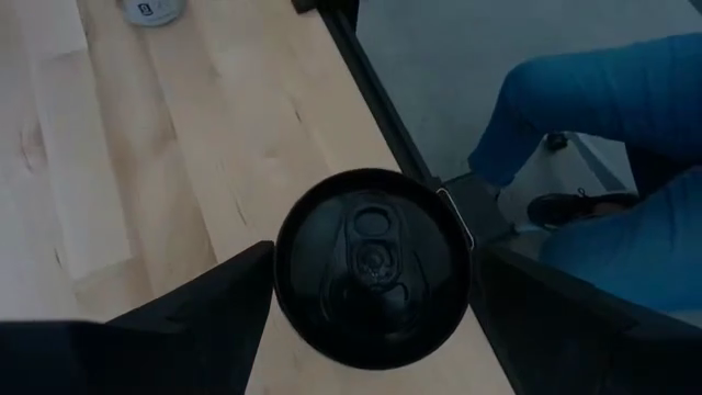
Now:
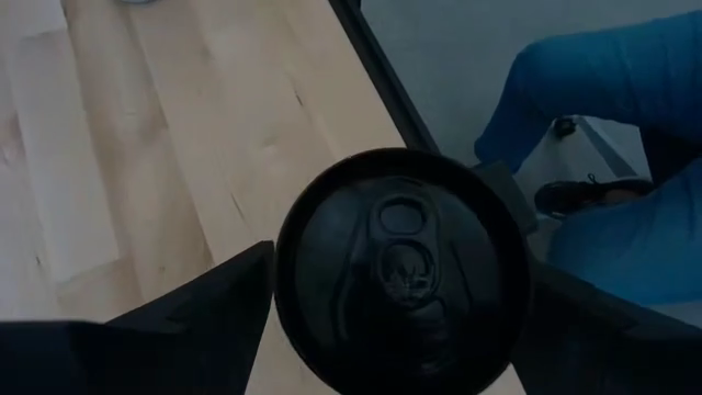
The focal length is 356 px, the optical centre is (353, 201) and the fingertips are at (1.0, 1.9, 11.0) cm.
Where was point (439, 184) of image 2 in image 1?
[404, 197]
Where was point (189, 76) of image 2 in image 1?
[197, 93]
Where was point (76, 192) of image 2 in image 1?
[93, 197]
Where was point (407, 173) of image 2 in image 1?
[379, 188]
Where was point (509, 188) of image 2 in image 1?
[471, 201]
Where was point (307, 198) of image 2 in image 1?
[300, 207]
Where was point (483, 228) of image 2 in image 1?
[439, 232]
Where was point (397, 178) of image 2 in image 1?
[370, 192]
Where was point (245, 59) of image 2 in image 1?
[249, 79]
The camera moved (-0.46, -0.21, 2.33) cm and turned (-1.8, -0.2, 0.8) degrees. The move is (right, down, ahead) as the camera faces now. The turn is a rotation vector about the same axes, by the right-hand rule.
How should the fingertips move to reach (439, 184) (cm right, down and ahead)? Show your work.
In image 1: (404, 197)
Lens distortion: small
Without the rotation = (404, 197) rotated by (1.8, 0.2, -0.8) degrees = (405, 185)
Disparity in x = 405 - 439 = -34 px
Pixels from centre = 405 - 353 = 52 px
Depth = (focal length * move right - pixels from centre * move ahead) / disparity = (356 * (-0.46) - 52 * 2.33) / (-34) = (-163.76 - 121.16) / (-34) = -284.92 / (-34) = 8.4 cm
Right of the camera = (x - centre x) * depth / focal length = (439 - 353) * 8.4 / 356 = 2.0 cm
Down from the camera = (y - centre y) * depth / focal length = (184 - 201) * 8.4 / 356 = -0.4 cm
From the fingertips = (right, down, depth) - fingertips = (2.0, -0.4, 8.4) - (1.0, 1.9, 11.0) = (1.0, -2.3, -2.6) cm
Between the fingers? no
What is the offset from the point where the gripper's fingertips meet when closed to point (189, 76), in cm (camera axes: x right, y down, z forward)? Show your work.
In image 1: (197, 93)
Lens distortion: small
Without the rotation = (197, 93) rotated by (1.8, 0.2, -0.8) degrees = (195, 83)
Disparity in y = 83 - 76 = 7 px, too small to triangulate
Depth ~ 27.0 cm
Right of the camera ~ -12.6 cm
Down from the camera ~ -9.6 cm
From the fingertips = (right, down, depth) - fingertips = (-12.6, -9.6, 27.0) - (1.0, 1.9, 11.0) = (-13.6, -11.5, 16.0) cm
Between the fingers? no
